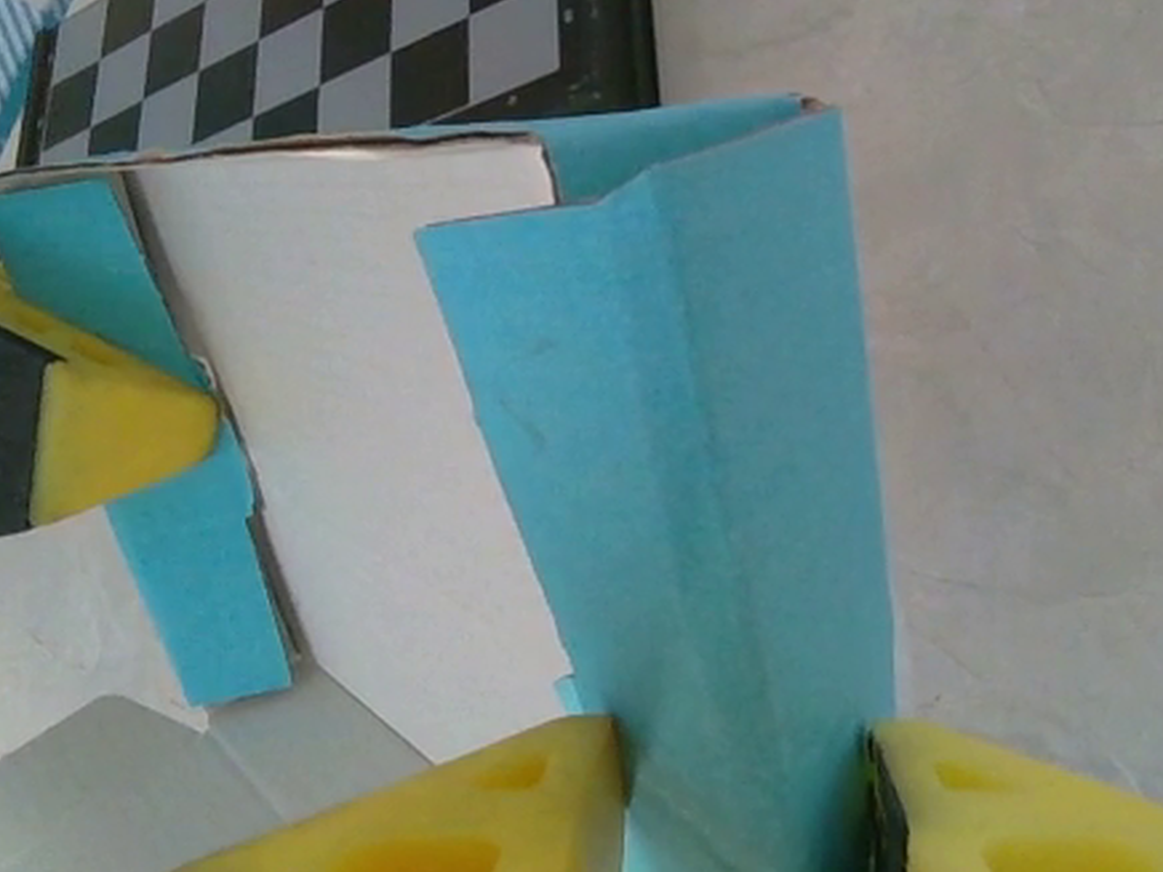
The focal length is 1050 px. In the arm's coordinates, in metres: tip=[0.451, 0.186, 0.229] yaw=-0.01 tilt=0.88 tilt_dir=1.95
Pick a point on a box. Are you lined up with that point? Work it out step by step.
Box: pixel (686, 460)
Spot straight below the gripper: (740, 774)
Gap right in the picture ~ 0.010 m (as if seen from straight overhead; perspective puts the point's pixel left of the landing spot)
Gap up in the picture ~ 0.020 m
Picture right, in the arm's axes = (cos(yaw), sin(yaw)) = (cos(-0.01), sin(-0.01)) = (1.000, -0.010)
Picture up, in the arm's axes = (-sin(yaw), cos(yaw)) = (0.010, 1.000)
Move = gap right * picture right + gap up * picture up = 0.010 * (1.000, -0.010) + 0.020 * (0.010, 1.000) = (0.010, 0.020) m
Goal = tip + move = (0.451, 0.186) + (0.010, 0.020) = (0.461, 0.206) m
Length of the move = sqrt(0.010**2 + 0.020**2) = 0.022 m
Lined up (within 0.02 m)? 0.022 >= 0.02, so no
